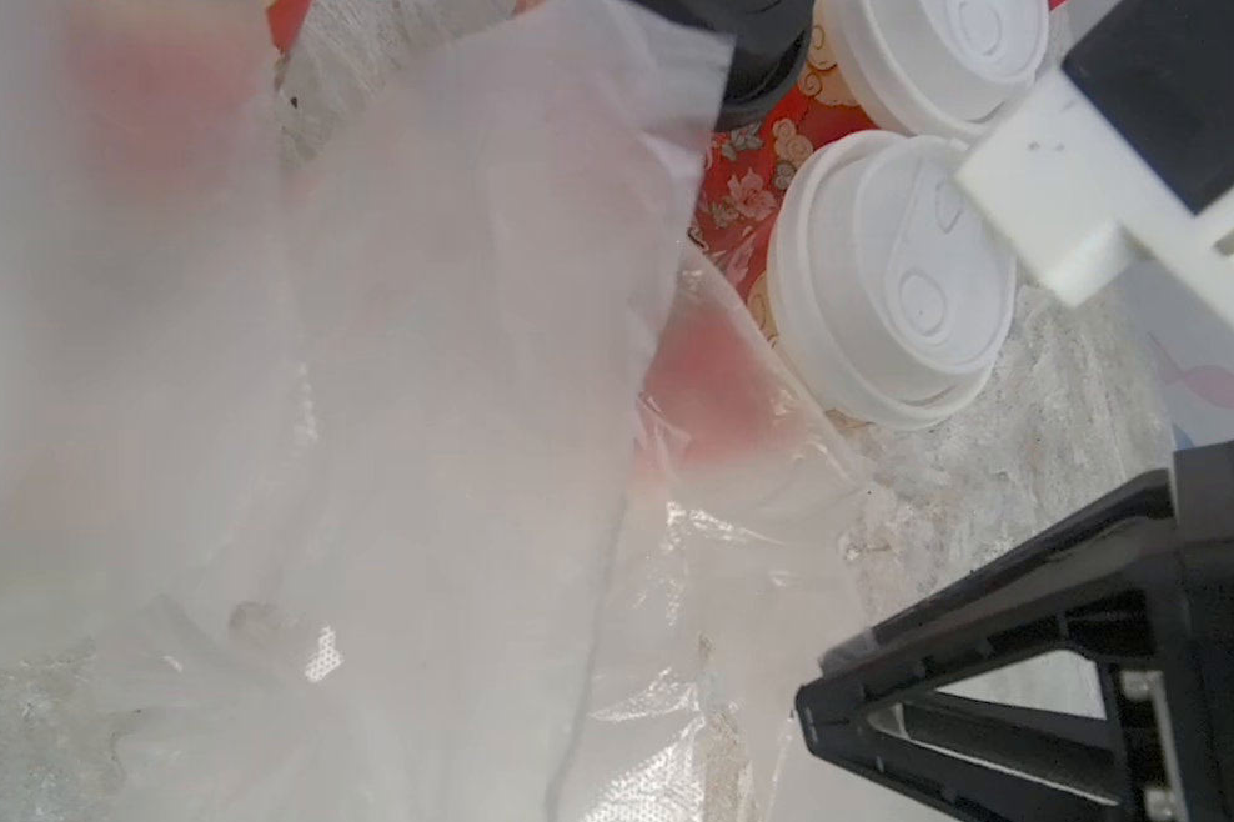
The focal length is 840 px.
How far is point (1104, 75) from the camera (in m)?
0.123
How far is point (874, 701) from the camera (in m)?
0.179
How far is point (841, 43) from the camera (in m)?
0.289
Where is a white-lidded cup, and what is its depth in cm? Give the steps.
Position in the image: (891, 272)
Edges: (769, 266), (1014, 294)
Size in the image = sqrt((1014 - 769)^2 + (294 - 266)^2) = 247 px
True size ≈ 7.5 cm
Depth = focal length * true size / size in the image = 840 * 7.5 / 247 = 25.5 cm
